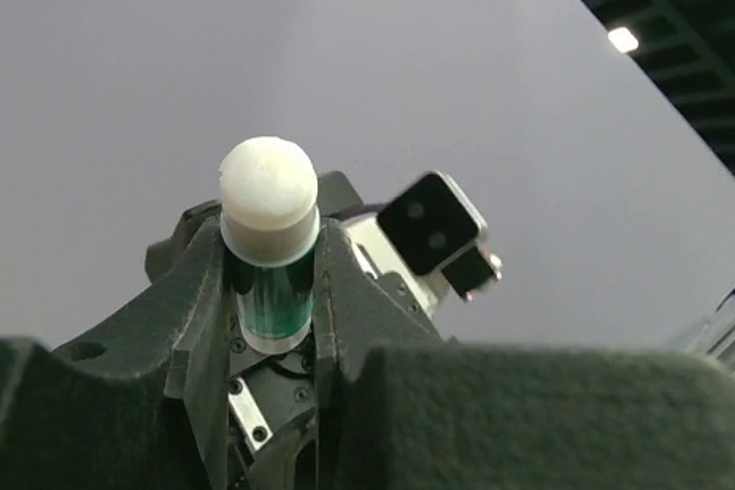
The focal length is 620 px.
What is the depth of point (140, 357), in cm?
7.0
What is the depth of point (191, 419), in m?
0.07
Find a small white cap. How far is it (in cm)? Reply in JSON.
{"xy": [265, 176], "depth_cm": 11.1}
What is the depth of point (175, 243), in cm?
20.7
